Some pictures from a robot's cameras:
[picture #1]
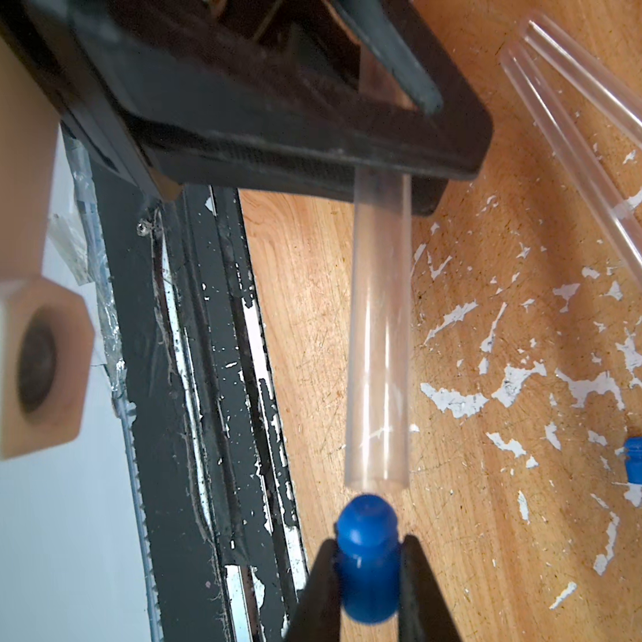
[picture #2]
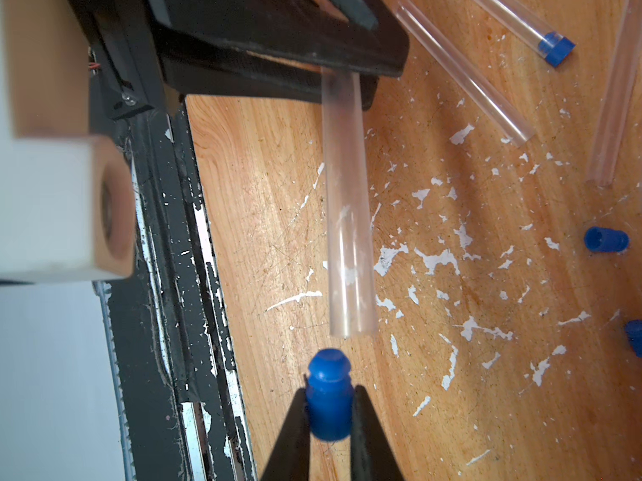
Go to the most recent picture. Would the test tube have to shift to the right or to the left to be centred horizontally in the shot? left
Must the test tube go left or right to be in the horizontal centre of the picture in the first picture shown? left
